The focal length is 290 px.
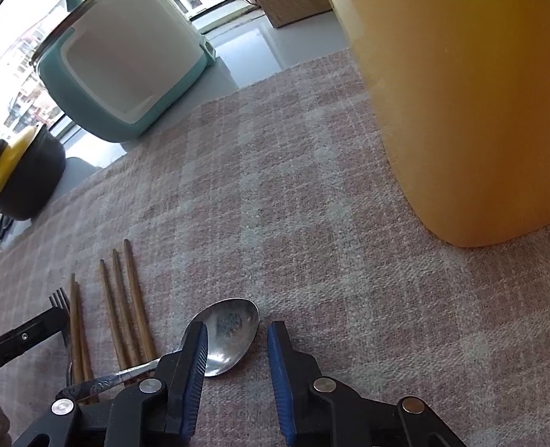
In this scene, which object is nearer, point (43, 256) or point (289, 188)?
point (289, 188)

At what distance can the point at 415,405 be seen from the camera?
0.06 meters

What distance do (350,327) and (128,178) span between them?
0.22 m

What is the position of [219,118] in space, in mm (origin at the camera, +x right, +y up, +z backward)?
(-42, 85, -223)

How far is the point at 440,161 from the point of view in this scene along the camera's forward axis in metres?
0.08

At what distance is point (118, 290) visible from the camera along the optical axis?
173mm

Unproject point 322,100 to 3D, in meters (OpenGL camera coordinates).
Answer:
(0.034, 0.084, -0.186)

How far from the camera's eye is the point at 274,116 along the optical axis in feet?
0.64

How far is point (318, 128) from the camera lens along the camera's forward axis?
0.571ft

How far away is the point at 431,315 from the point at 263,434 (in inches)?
3.37

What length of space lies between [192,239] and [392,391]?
0.13 m

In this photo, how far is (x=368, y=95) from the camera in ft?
0.56

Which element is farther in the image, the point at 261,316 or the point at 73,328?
the point at 73,328

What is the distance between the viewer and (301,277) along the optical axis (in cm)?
13.3

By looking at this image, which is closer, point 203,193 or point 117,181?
point 203,193

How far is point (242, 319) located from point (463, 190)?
10.4 cm

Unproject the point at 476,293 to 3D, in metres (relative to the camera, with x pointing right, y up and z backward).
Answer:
(0.084, -0.025, -0.097)

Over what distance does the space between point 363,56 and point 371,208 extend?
0.240 ft

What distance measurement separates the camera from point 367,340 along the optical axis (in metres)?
0.11

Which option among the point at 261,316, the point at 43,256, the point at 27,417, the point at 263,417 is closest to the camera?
the point at 263,417

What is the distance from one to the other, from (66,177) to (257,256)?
353mm

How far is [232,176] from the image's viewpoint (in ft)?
0.60

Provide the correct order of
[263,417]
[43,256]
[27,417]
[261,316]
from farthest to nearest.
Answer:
[43,256]
[27,417]
[261,316]
[263,417]
